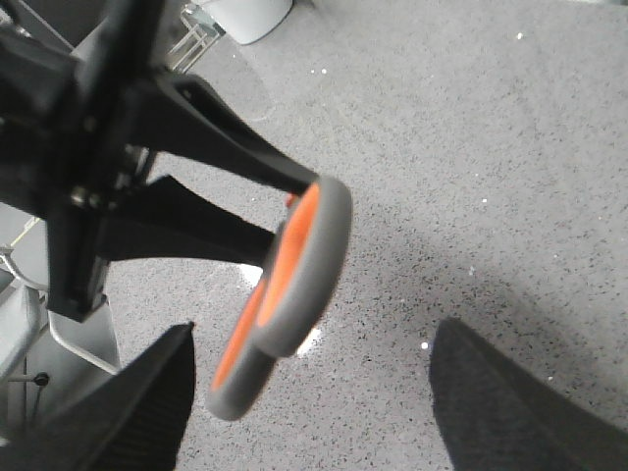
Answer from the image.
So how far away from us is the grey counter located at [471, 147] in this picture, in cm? Around 44.9 cm
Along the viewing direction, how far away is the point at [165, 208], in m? Around 0.197 m
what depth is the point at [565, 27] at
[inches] Around 18.6 in
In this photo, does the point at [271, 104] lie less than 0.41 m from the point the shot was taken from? No
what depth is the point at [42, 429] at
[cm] Around 7.1 cm
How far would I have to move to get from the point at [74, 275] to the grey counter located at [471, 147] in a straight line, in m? Around 0.360 m
